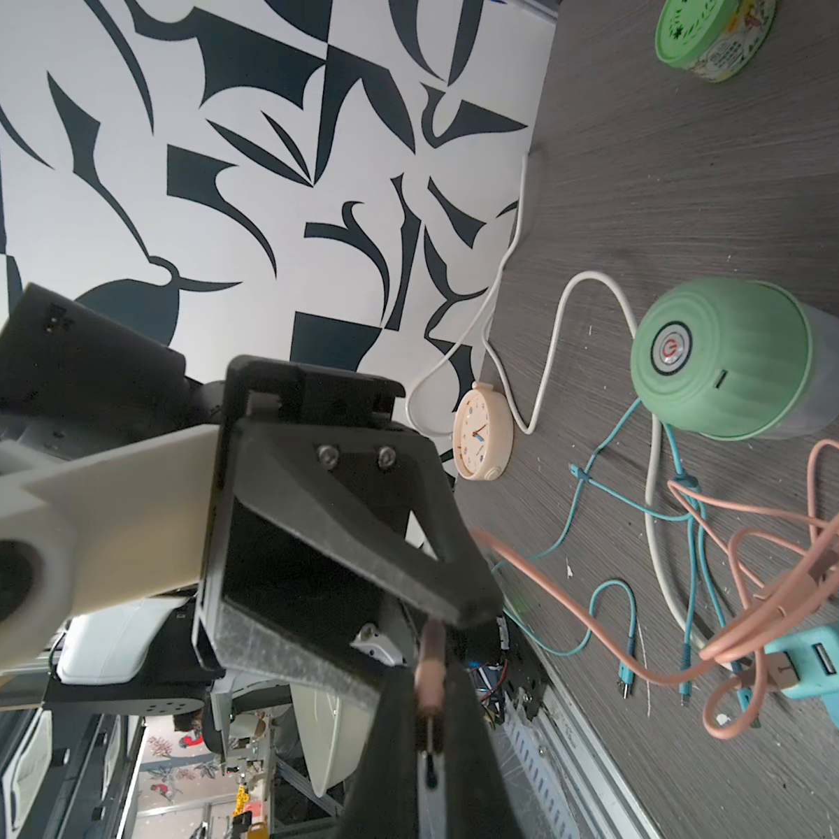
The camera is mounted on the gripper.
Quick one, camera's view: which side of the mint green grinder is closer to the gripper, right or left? left
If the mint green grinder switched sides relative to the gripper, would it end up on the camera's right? no
